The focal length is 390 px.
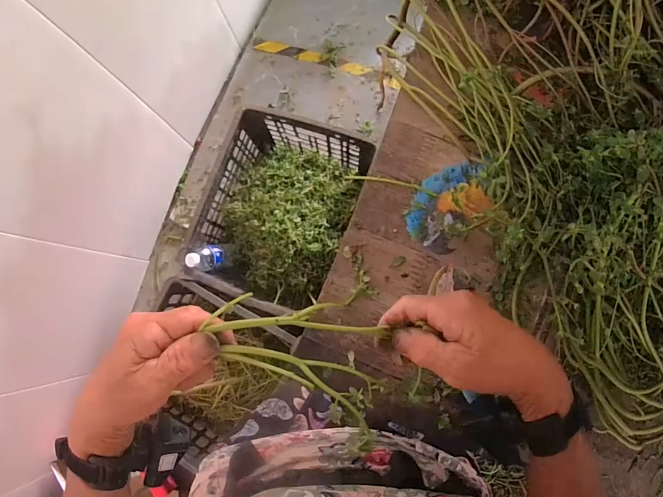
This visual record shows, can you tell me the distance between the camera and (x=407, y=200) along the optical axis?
0.39 metres

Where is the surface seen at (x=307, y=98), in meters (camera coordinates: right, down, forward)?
(-0.062, -0.479, 1.183)

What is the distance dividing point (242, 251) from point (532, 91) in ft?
2.55

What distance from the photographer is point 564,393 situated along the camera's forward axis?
0.738ft

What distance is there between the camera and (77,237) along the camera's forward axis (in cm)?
75.1

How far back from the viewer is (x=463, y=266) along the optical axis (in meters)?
0.38

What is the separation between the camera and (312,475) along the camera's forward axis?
0.30 m

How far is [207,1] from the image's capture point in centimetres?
89.3

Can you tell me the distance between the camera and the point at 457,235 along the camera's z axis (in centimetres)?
38.4

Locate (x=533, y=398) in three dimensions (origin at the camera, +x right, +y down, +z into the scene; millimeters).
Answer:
(143, 98, 228)

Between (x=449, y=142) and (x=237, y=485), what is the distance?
40.6 centimetres

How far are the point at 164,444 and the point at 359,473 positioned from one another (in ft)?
0.55

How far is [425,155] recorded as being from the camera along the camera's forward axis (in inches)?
15.51

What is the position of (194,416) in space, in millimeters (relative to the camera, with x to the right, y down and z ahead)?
(-408, 521, 1072)

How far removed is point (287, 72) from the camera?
118.4 centimetres
